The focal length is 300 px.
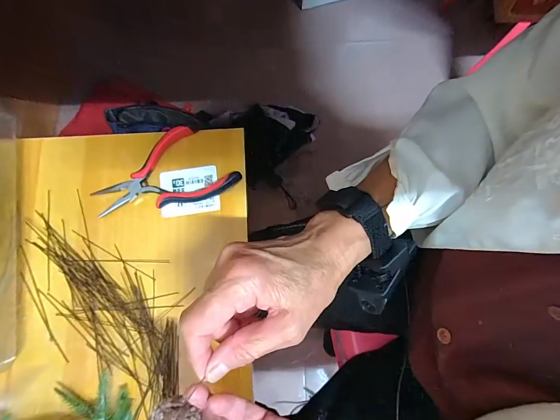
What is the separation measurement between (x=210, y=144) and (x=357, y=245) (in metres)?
0.194

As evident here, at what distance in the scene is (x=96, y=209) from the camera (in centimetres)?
30.6

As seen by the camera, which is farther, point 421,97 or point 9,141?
point 421,97

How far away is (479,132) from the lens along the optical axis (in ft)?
0.788

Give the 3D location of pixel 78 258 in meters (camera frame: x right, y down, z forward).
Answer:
(-0.198, 0.048, 0.296)

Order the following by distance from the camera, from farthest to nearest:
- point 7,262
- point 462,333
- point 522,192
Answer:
point 7,262 > point 462,333 > point 522,192

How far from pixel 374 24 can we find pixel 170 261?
37.12 inches

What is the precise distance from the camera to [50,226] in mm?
304

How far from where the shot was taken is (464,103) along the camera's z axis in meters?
0.257

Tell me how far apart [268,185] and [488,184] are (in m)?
0.636

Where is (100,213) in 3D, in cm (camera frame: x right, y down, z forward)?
(-18.1, 0.4, 30.3)

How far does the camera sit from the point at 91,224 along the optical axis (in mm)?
304

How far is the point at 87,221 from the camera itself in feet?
1.000

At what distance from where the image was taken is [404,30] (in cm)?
90.5

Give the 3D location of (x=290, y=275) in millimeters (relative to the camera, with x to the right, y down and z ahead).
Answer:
(6, 41, 189)

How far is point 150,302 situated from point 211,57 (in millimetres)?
793

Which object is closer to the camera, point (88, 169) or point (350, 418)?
point (88, 169)

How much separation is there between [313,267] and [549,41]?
0.225 m

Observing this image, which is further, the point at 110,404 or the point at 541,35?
the point at 110,404

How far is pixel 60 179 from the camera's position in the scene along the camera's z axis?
0.314 m

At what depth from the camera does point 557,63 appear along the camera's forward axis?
0.200m

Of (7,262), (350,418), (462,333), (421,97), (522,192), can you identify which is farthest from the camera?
(421,97)

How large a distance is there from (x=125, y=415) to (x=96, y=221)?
0.178 metres
